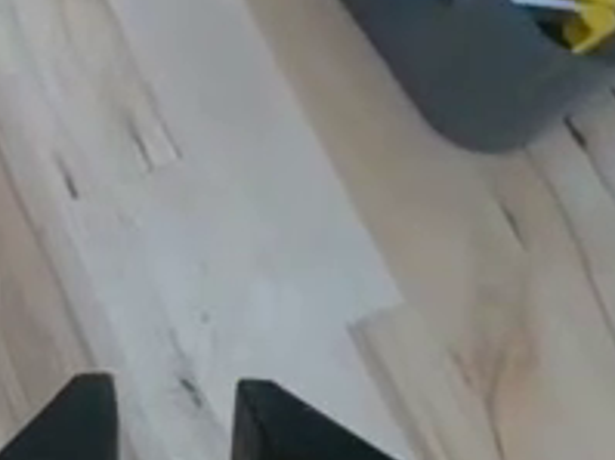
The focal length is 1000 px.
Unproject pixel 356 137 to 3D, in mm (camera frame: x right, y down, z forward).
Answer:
(14, -30, 343)

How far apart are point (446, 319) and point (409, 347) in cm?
1.5

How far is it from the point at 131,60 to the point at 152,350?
0.10 metres

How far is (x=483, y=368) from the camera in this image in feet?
1.07

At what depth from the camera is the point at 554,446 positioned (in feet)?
1.07

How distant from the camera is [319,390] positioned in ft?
1.03

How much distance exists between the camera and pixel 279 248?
12.80 inches

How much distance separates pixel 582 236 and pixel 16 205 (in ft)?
0.60

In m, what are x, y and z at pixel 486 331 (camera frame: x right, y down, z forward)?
(0.053, 0.032, 0.332)

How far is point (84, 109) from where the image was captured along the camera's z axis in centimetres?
32.5

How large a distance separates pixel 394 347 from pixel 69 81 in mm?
135

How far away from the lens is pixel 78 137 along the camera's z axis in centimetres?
32.2

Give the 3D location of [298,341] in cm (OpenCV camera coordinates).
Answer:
(-0.4, 3.4, 31.7)

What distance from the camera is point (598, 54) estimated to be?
1.204 feet

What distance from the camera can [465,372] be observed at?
1.069ft

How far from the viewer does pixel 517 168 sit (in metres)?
0.35

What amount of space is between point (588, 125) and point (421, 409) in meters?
0.12

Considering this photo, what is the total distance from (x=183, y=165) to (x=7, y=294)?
71 millimetres
